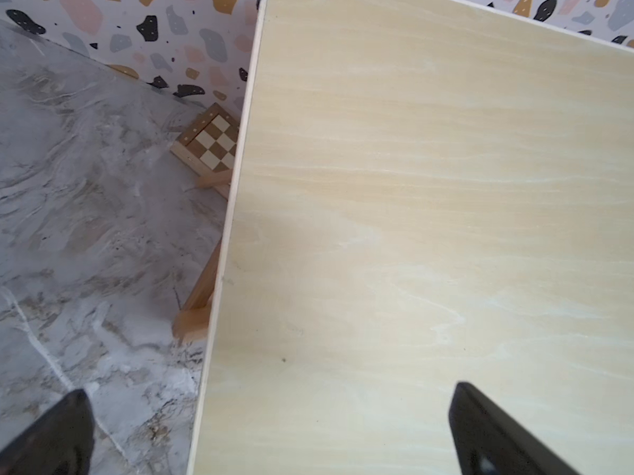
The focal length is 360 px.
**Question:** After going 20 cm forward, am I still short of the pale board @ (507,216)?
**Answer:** no

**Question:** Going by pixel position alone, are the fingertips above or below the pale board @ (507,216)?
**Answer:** below

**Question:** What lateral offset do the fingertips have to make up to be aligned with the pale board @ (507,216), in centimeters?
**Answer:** 13 to the right

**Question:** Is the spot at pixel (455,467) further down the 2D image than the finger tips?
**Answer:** yes

